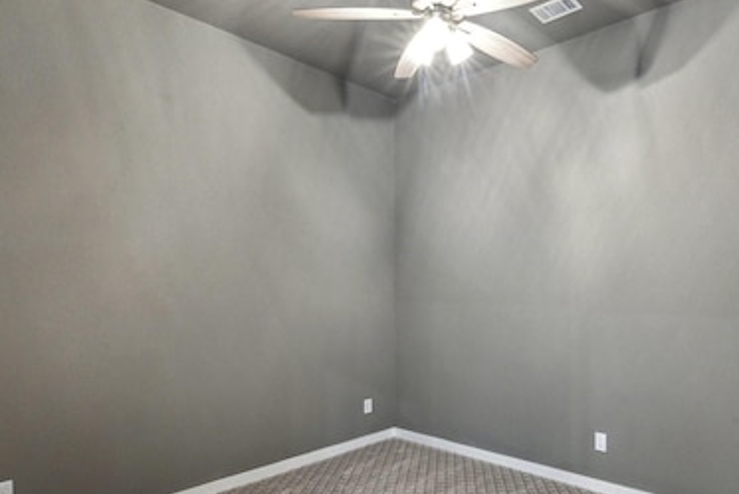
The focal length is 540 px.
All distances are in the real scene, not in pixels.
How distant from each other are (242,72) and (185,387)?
2095mm

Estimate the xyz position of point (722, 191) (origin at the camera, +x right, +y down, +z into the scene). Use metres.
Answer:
(1.98, -0.32, 2.77)

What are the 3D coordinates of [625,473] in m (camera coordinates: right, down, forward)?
(1.61, 1.43, 3.10)

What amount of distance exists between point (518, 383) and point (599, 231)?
4.11 feet

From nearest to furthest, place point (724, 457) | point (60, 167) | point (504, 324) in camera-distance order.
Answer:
point (724, 457) < point (60, 167) < point (504, 324)

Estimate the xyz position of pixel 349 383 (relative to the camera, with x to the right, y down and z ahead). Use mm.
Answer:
(-129, 1102, 4342)

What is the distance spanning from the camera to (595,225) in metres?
3.37

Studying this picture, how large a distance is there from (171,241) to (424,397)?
2.26m

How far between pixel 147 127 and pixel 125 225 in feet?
1.93

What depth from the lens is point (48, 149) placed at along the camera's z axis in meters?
3.13

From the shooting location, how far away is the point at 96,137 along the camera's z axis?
10.8 feet

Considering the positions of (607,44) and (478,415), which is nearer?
(607,44)

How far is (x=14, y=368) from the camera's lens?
296 cm

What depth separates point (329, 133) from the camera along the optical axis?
4382 mm

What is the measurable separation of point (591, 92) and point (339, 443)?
3.17 m

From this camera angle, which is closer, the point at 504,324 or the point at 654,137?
the point at 654,137

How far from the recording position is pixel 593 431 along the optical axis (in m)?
3.29

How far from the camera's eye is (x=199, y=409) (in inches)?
140

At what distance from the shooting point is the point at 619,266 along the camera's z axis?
322 centimetres

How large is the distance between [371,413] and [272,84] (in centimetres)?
264

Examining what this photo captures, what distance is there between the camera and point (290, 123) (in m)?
4.15

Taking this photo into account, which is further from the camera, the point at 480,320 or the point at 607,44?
the point at 480,320

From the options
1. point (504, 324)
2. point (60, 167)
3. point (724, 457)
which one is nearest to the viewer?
point (724, 457)
